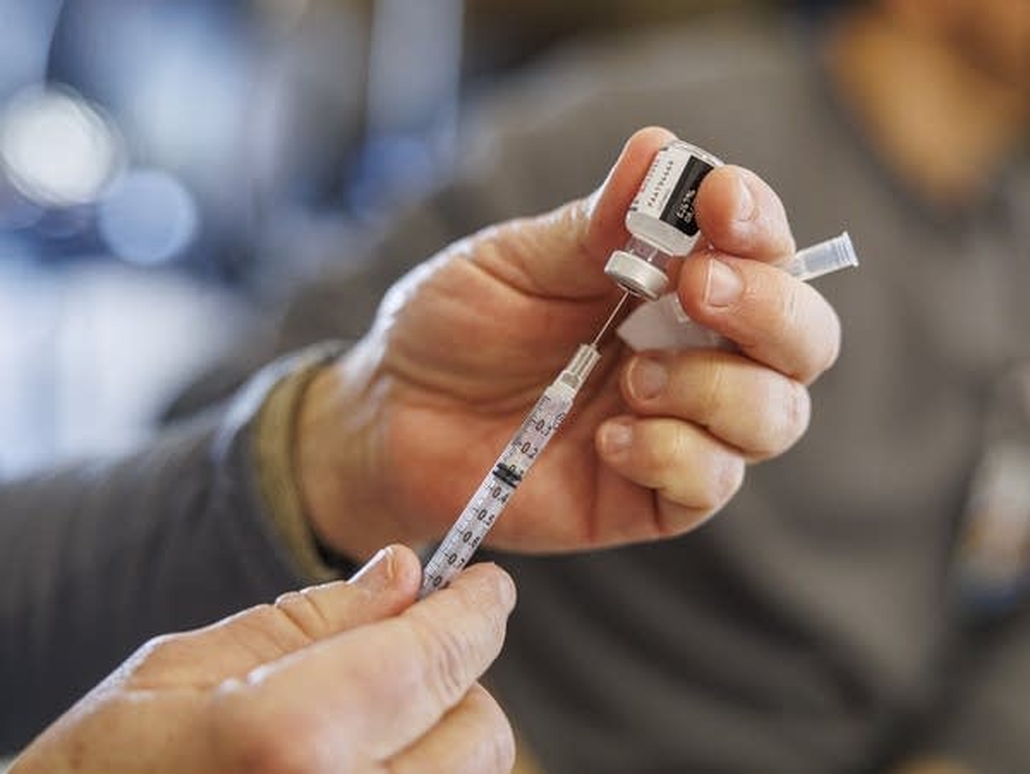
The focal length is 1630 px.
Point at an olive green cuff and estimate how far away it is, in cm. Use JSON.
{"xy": [284, 467], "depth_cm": 39.9}
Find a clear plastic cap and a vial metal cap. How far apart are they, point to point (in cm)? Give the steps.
Clear plastic cap: at (821, 258), depth ≈ 34.8 cm
Vial metal cap: at (637, 275), depth ≈ 33.1 cm
Offset in the image plane ≈ 4.1 cm
Depth offset = 34.8 − 33.1 = 1.7 cm
Straight-line distance = √(offset in the image plane² + depth offset²) = √(4.1² + 1.7²) = 4.4 cm
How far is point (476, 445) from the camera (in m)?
0.39
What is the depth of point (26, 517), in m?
0.43
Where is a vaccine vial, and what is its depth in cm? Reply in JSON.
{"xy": [661, 218], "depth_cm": 32.8}
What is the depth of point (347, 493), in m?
0.40
